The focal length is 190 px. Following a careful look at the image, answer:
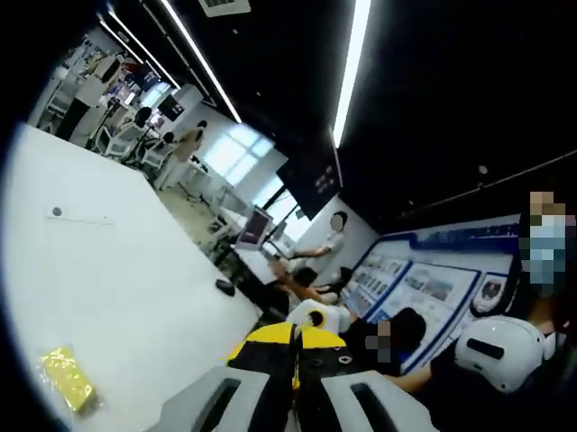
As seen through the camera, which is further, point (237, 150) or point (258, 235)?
point (237, 150)

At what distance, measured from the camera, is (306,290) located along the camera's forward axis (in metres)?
1.141

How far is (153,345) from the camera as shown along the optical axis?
26.7 centimetres

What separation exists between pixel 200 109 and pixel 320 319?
21.450ft

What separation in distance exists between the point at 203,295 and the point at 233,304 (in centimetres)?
14.7

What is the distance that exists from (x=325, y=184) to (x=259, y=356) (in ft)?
3.648

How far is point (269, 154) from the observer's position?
4629 mm

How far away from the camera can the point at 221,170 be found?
442.7cm

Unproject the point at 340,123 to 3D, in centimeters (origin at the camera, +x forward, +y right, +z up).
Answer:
(202.2, 52.1, 139.4)

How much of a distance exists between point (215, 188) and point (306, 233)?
2.502m

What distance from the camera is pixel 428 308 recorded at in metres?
1.393

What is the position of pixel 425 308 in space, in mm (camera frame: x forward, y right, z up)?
(1426, 1218, -687)

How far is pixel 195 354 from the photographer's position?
344mm

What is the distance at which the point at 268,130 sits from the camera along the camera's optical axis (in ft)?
14.311

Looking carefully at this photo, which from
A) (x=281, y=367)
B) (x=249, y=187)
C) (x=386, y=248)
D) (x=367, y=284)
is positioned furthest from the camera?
(x=249, y=187)

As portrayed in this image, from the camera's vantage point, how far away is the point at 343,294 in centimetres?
363.5

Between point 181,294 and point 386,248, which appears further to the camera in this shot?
point 386,248

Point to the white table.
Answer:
[126, 270]
